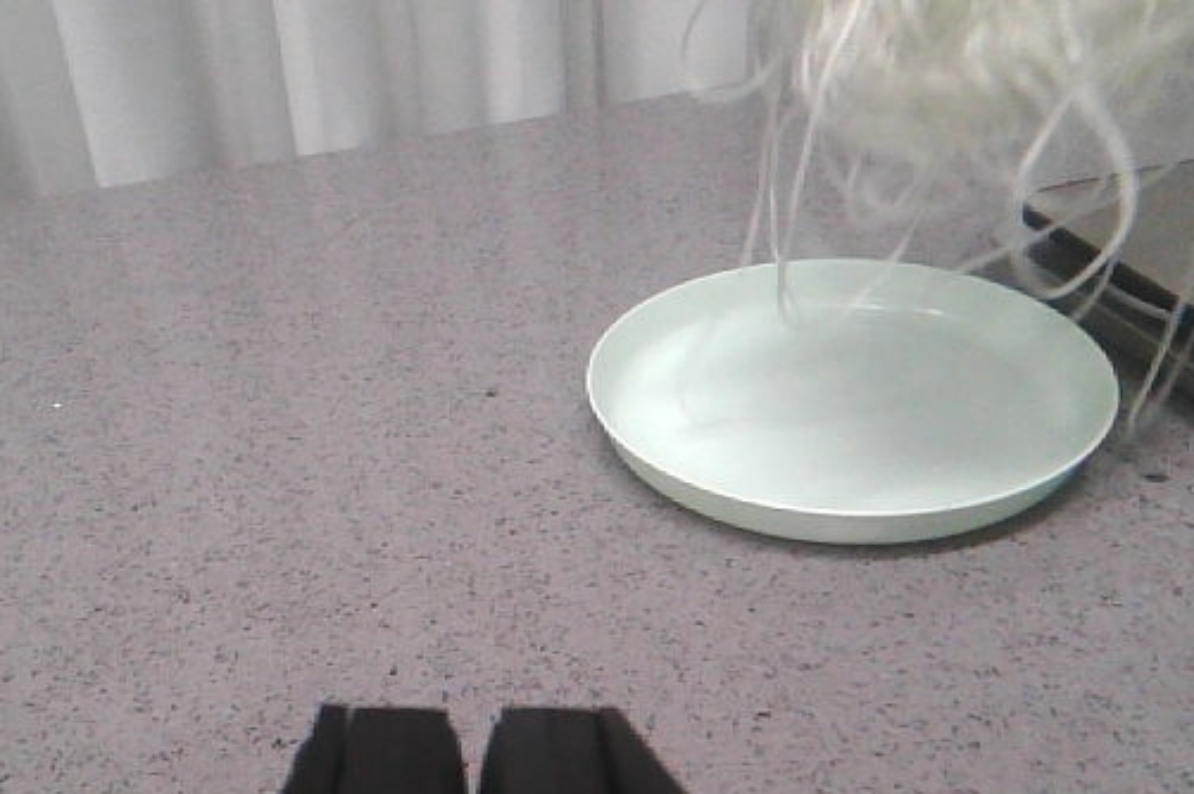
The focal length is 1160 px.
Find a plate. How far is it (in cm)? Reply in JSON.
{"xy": [900, 402], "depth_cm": 44.1}
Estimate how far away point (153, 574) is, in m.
0.41
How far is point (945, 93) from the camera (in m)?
0.30
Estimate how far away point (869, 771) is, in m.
0.31
